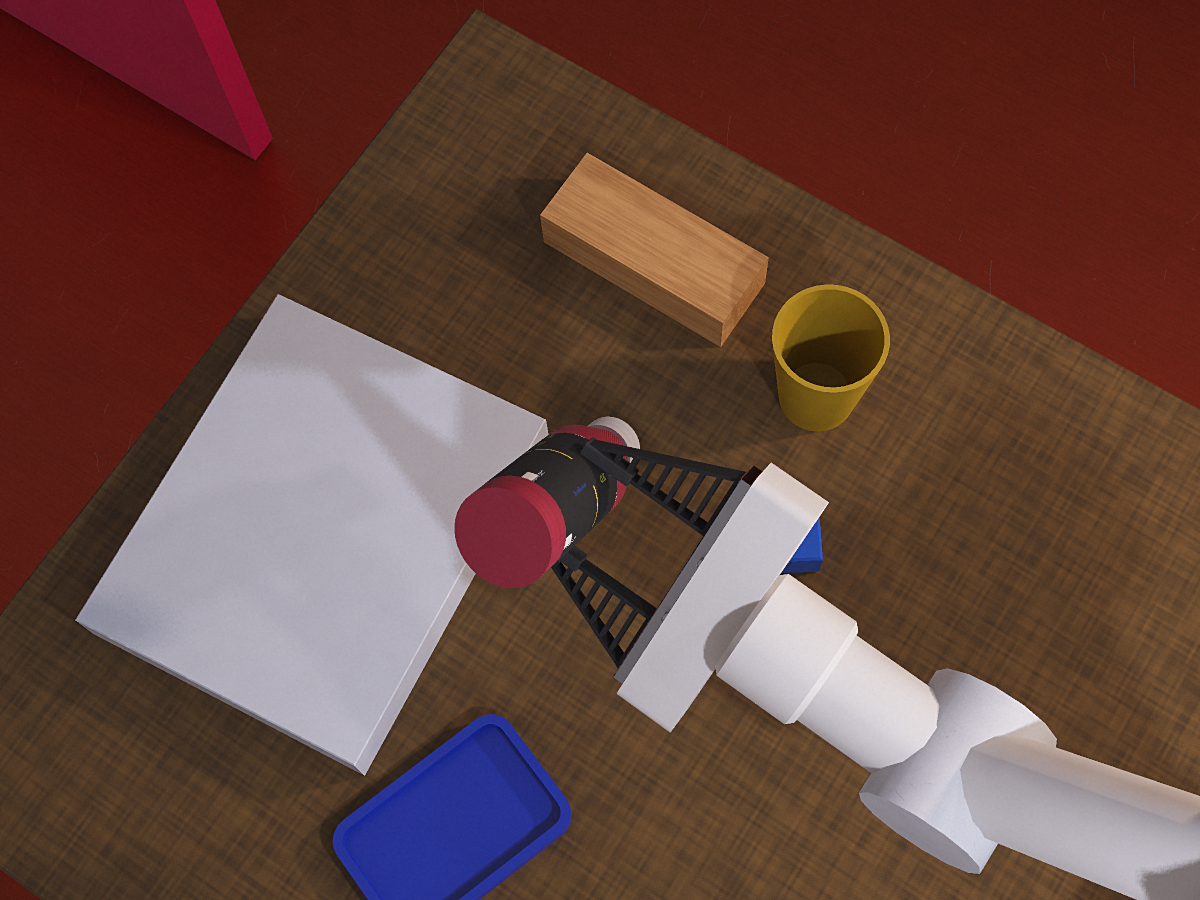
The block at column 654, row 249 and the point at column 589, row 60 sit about 1.13 meters from each other.
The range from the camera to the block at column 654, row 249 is 1.02 meters.
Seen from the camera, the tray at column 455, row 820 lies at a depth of 0.94 meters.
